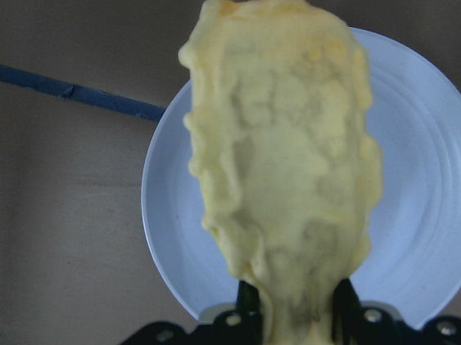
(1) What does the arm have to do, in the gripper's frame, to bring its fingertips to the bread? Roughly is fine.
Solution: 0 inches to the left, 2 inches up, 1 inch back.
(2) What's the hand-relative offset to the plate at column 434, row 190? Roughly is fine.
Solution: 4 inches to the right, 1 inch up, 3 inches forward.
